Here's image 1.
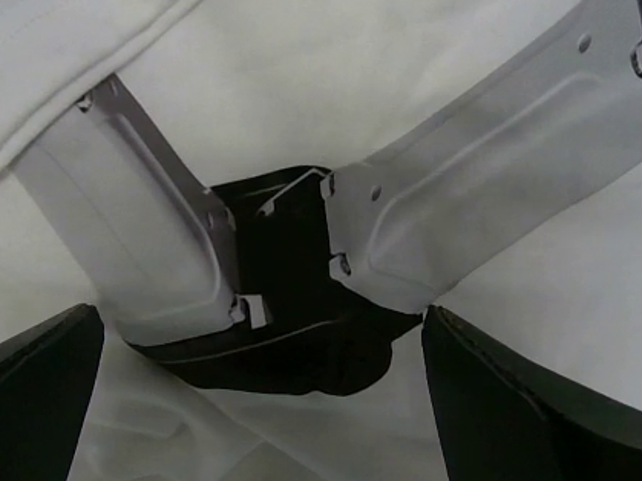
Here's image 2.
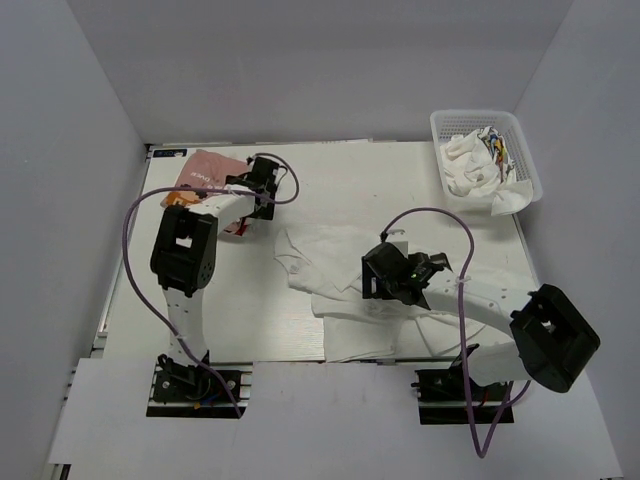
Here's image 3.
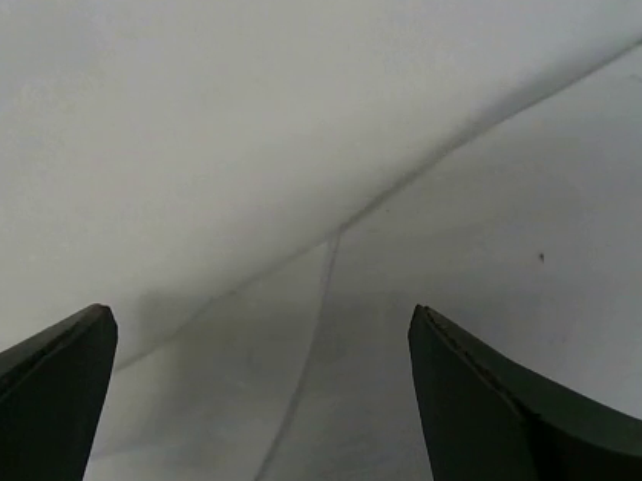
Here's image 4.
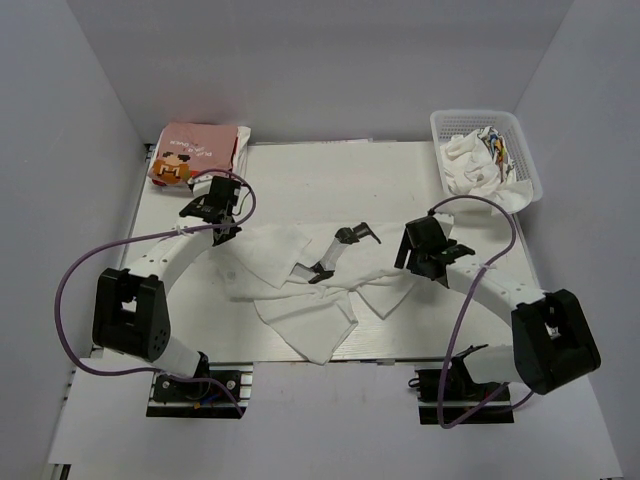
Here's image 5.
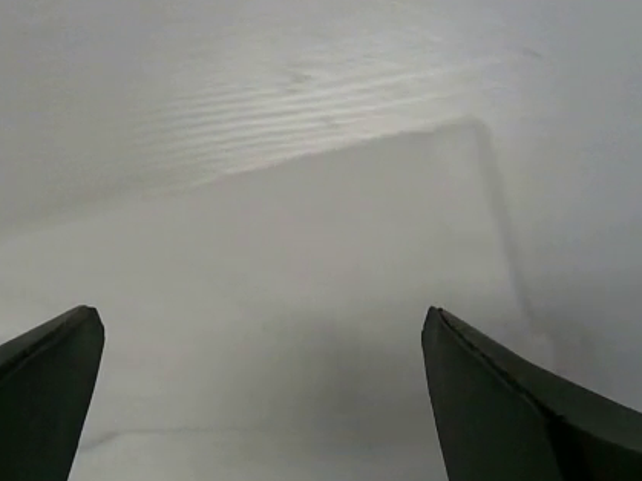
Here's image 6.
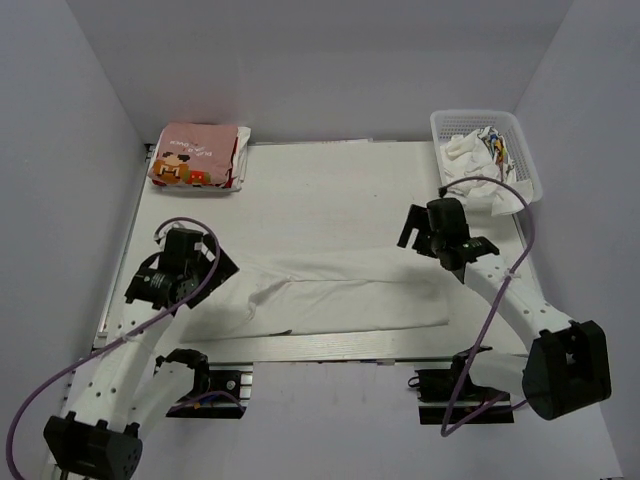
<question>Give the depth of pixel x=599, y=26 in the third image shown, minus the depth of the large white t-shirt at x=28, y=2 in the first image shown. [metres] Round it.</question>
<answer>0.03 m.</answer>
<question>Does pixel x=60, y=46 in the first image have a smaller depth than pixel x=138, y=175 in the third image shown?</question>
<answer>Yes.</answer>
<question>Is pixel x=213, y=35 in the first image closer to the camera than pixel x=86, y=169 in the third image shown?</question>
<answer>Yes.</answer>
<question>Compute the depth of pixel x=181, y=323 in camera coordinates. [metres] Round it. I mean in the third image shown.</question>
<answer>0.18 m.</answer>
